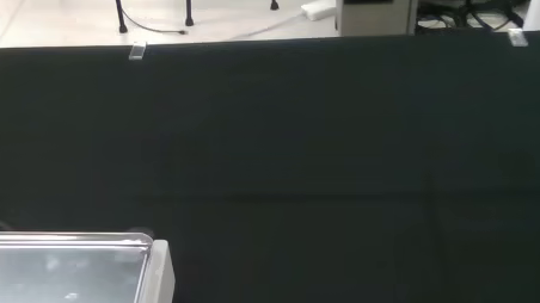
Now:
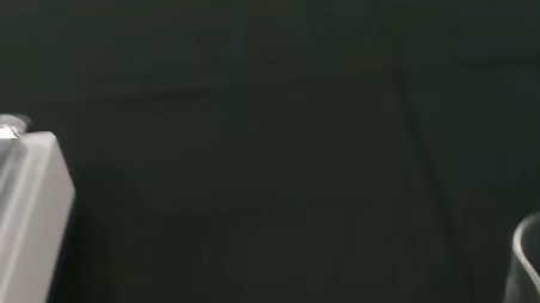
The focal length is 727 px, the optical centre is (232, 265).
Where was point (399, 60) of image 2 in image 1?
[432, 183]
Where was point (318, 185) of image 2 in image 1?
[364, 293]
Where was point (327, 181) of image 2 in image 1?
[372, 290]
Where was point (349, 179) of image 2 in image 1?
[388, 290]
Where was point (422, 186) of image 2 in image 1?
[445, 302]
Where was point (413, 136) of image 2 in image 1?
[440, 256]
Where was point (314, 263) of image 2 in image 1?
out of view
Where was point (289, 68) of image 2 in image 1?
[343, 182]
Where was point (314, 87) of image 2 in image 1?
[363, 202]
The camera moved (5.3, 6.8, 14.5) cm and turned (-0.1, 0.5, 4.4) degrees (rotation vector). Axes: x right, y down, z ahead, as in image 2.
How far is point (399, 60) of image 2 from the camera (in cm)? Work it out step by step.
Same point in image 1: (432, 183)
Lens distortion: small
Corrected for the turn = (432, 183) rotated by (0.1, -0.5, -4.4) degrees = (418, 167)
Shift in y = 167 - 60 = 107 px
Pixels from centre = 167 - 265 = -98 px
Depth = (focal length · move down - pixels from centre · move ahead) / shift = (727 · 6.8 - (-98) · 14.5) / 107 = (4943.6 - (-1421)) / 107 = 6364.6 / 107 = 59.5 cm
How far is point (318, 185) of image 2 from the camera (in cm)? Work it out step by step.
Same point in image 1: (364, 293)
Lens distortion: small
Corrected for the turn = (364, 293) rotated by (0.1, -0.5, -4.4) degrees = (359, 282)
Shift in y = 282 - 185 = 97 px
Pixels from centre = 282 - 265 = 17 px
Depth = (focal length · move down - pixels from centre · move ahead) / shift = (727 · 6.8 - 17 · 14.5) / 97 = (4943.6 - 246.5) / 97 = 4697.1 / 97 = 48.4 cm
